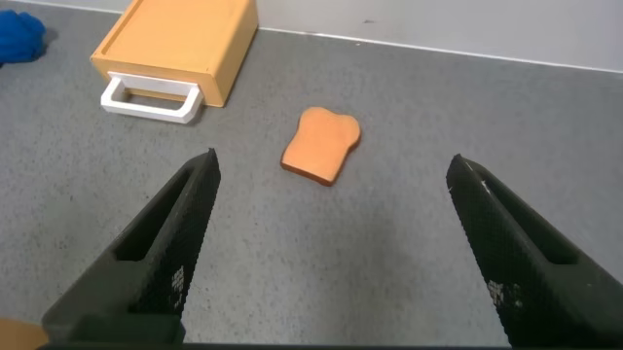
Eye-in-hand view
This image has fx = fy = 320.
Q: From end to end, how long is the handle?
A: ~15.0 centimeters.
